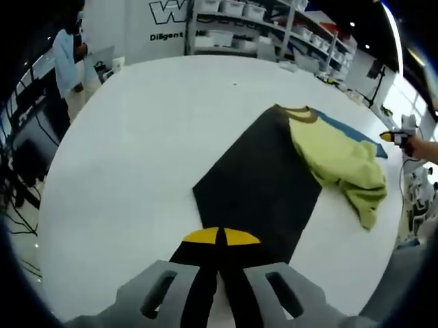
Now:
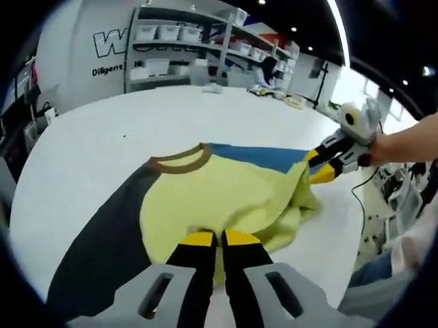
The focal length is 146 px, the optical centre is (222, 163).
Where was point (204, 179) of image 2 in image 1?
[320, 131]
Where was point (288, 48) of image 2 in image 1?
[346, 42]
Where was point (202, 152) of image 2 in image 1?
[309, 112]
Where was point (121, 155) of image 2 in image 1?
[242, 97]
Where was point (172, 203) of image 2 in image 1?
[307, 140]
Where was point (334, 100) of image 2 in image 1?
[385, 105]
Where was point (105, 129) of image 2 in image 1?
[205, 76]
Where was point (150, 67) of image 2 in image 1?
[215, 38]
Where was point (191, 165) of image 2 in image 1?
[308, 119]
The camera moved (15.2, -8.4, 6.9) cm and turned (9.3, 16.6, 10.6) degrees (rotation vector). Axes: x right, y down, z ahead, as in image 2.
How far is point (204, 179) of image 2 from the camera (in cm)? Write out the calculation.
Match in image 1: (320, 131)
Lens distortion: too large to triangulate
Estimated depth ≈ 25.9 cm
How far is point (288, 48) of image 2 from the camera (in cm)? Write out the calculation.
Match in image 1: (346, 42)
Lens distortion: too large to triangulate
Estimated depth ≈ 316.6 cm
